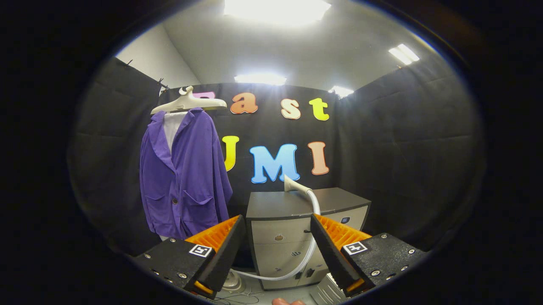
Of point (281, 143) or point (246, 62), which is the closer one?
point (281, 143)

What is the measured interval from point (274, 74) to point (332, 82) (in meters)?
1.420

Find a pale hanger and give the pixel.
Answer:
[188, 103]

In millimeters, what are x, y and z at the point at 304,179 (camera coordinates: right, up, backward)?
(221, -191, -1045)

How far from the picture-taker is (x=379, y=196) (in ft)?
2.357

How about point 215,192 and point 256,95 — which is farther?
point 256,95

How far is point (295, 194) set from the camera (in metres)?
0.672

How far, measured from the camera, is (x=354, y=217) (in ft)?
1.496

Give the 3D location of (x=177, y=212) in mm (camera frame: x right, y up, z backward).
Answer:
(-345, -222, -365)

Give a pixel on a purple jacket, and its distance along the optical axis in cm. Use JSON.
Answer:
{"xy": [184, 173], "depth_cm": 40.5}

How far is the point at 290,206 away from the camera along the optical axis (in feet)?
1.724

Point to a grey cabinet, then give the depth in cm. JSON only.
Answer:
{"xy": [292, 237], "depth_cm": 44.8}

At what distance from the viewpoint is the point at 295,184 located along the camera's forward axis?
693mm

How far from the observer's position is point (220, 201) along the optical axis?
0.457m

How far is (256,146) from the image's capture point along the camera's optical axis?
3.362 ft

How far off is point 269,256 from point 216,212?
0.323m

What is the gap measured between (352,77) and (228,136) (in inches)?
125.13

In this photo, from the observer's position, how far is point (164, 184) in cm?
38.4

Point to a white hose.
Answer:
[306, 256]

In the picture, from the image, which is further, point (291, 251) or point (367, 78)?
point (367, 78)

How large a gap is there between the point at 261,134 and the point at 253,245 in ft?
2.820
